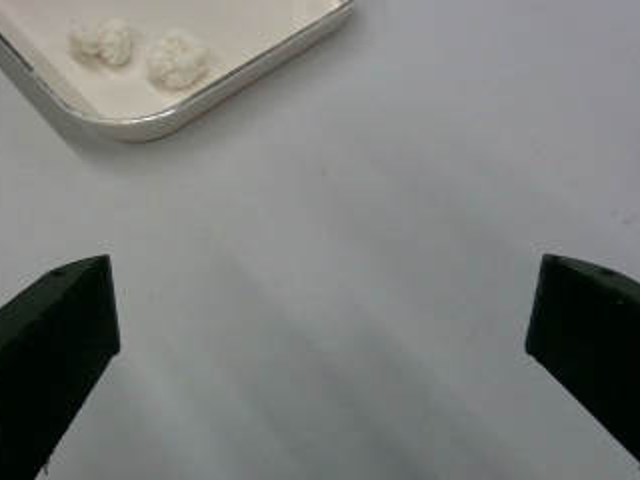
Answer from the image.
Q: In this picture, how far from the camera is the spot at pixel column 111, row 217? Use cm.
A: approximately 14.5 centimetres
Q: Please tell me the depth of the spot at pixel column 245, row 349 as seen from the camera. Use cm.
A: approximately 13.2 centimetres
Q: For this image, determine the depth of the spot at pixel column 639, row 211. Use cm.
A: approximately 18.0 centimetres
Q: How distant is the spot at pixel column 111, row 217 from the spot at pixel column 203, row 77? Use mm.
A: approximately 72 millimetres
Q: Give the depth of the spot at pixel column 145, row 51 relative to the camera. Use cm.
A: approximately 18.0 centimetres
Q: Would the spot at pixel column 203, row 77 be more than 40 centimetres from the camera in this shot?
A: no
